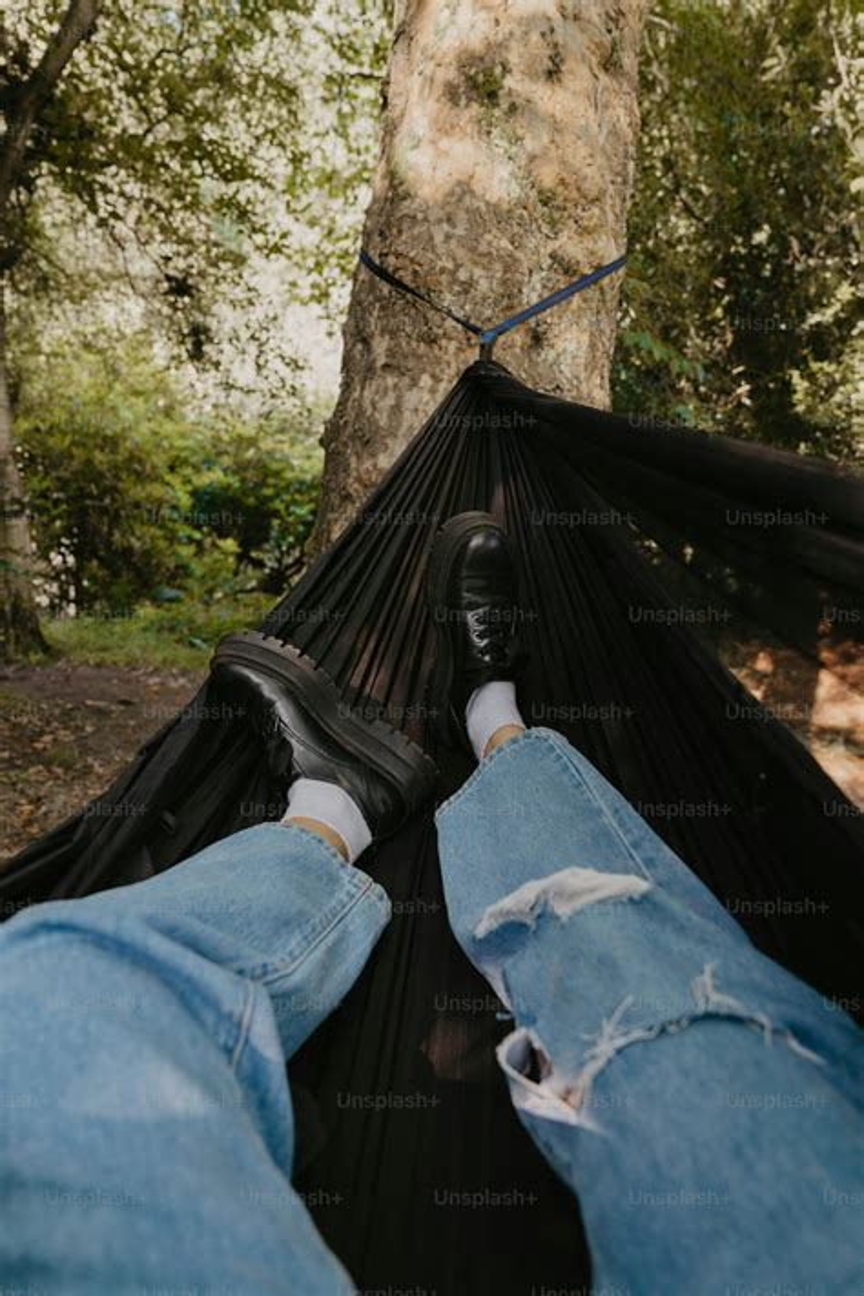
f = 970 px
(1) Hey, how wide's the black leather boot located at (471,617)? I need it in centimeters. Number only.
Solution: 9.3
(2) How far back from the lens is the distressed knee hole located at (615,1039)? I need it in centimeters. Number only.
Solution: 61.4
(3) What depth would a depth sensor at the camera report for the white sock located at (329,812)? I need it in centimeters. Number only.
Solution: 88.7
